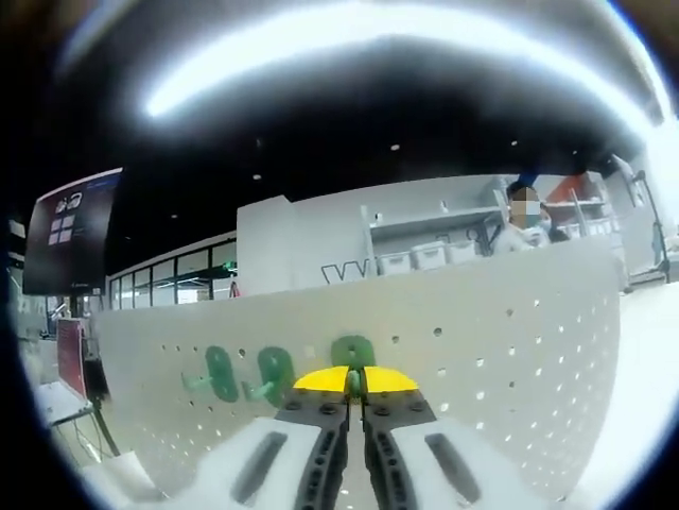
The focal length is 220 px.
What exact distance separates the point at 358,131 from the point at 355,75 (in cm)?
65.6

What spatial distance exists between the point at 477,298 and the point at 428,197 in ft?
9.591

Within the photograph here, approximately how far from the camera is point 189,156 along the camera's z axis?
68.41 inches

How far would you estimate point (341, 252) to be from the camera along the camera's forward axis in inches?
108.02

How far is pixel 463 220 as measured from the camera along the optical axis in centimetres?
227.3

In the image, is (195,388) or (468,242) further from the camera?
(468,242)

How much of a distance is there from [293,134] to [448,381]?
89.89 inches

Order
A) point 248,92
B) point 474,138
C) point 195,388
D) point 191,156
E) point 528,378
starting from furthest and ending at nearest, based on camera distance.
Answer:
point 474,138 → point 191,156 → point 248,92 → point 195,388 → point 528,378

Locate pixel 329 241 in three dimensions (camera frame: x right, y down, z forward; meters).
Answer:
(-0.291, -0.241, 2.782)

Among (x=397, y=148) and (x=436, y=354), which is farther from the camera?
(x=397, y=148)

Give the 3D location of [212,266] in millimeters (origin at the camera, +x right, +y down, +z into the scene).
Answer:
(-2575, 93, 3556)

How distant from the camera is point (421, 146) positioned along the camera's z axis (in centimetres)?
223.1

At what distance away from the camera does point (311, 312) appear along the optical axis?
0.133 meters

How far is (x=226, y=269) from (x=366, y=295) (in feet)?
13.248

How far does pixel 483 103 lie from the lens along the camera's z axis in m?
1.581

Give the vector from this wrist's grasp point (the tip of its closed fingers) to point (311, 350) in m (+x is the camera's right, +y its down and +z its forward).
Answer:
(-0.037, -0.001, 0.001)

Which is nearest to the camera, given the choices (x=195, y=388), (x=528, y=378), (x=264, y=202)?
(x=528, y=378)

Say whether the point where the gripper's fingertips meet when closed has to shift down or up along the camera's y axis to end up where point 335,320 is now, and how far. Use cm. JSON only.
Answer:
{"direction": "up", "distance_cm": 2.0}

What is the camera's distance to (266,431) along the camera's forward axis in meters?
0.060

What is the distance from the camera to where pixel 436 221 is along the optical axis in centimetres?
220.1

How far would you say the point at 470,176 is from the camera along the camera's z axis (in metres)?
2.768

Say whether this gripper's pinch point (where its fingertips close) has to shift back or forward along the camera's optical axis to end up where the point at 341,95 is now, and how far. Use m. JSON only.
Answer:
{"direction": "forward", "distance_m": 1.392}

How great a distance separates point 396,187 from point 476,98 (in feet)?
5.211

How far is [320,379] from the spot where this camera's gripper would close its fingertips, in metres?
0.035

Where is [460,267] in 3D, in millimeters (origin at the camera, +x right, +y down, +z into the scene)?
(67, 4, 129)

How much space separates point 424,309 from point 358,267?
256.4cm

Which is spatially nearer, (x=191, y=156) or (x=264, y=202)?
(x=191, y=156)
